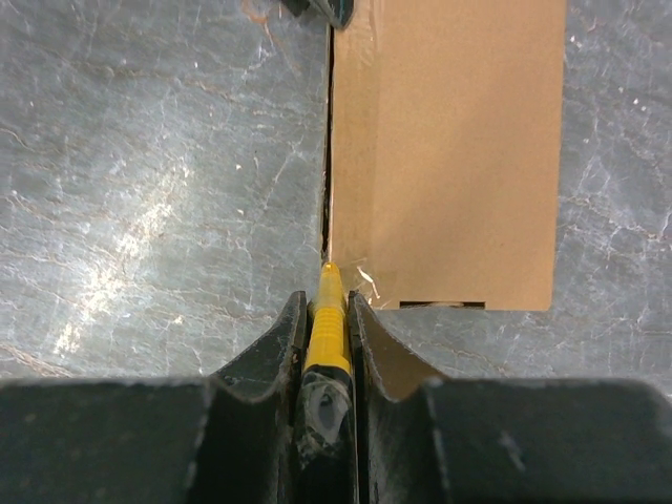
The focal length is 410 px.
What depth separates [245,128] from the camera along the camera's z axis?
0.240 m

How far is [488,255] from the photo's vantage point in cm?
21.8

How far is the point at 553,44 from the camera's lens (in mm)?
218

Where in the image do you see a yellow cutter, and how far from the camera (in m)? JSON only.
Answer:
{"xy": [328, 326], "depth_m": 0.108}

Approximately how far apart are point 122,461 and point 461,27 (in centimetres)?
24.2

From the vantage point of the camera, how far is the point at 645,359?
0.921ft

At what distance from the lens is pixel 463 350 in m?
0.263

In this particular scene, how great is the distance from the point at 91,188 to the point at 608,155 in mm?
324

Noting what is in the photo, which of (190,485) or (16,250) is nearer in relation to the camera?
(190,485)

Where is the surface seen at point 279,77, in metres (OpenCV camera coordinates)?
(-0.032, -0.103, 0.241)

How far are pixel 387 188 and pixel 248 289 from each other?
101 mm

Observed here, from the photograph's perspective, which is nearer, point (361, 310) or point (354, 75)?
point (361, 310)

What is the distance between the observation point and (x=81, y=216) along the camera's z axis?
23.0 centimetres

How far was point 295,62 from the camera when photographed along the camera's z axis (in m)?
0.242

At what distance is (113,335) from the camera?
0.235 metres

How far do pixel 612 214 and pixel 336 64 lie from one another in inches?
8.17

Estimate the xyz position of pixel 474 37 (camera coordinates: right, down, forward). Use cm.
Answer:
(7.4, -11.3, 21.4)

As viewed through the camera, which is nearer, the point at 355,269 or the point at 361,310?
the point at 361,310
